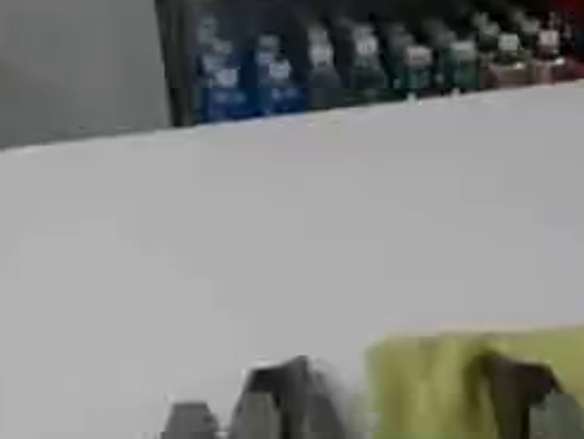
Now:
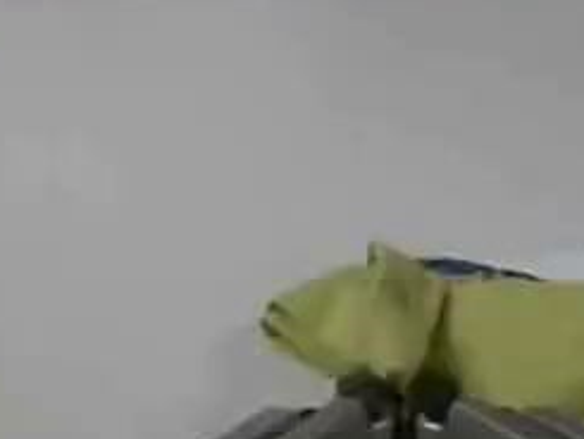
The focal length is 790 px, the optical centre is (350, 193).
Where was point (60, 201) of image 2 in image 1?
out of view
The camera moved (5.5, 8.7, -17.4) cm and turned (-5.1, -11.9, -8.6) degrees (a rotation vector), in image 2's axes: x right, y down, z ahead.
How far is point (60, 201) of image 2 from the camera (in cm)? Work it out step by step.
In image 1: out of view, so can't triangulate
Estimated depth ~ 32.8 cm
